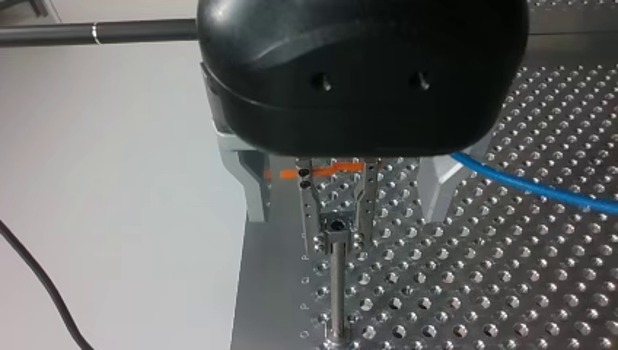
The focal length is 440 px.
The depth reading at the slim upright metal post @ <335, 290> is 24.6 cm.
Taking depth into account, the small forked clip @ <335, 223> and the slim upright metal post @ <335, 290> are 5.5 cm apart.
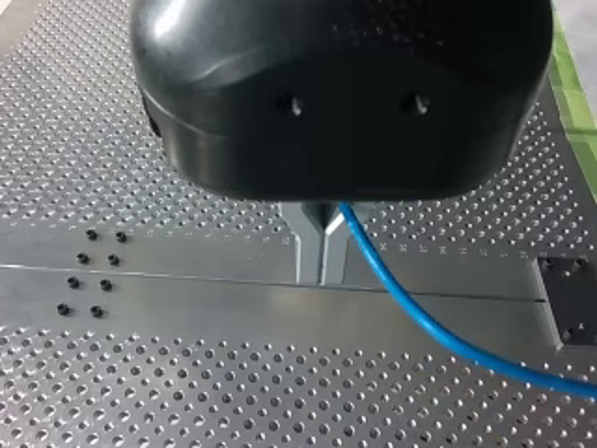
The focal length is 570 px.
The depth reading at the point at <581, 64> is 82.6 cm.
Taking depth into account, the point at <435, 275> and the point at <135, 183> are 33.5 cm apart.
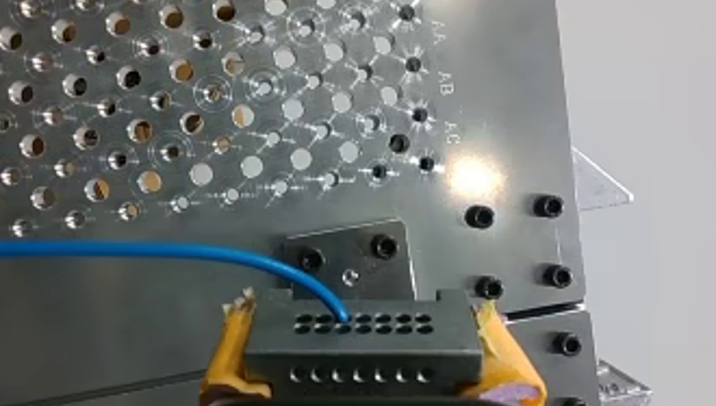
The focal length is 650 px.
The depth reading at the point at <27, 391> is 25.4 cm.
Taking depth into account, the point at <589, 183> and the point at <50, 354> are 23.8 cm apart.
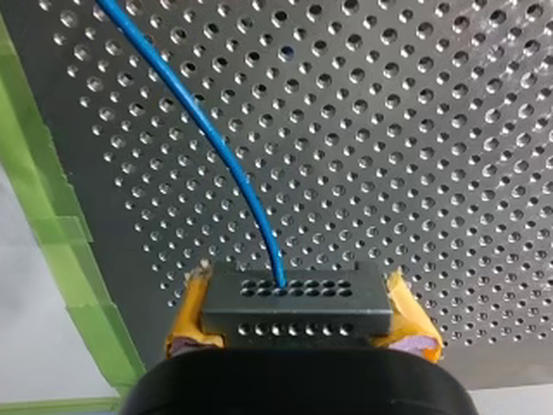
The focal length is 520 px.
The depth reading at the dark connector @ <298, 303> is 11.4 cm.
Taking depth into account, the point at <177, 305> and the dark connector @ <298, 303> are 33.7 cm apart.
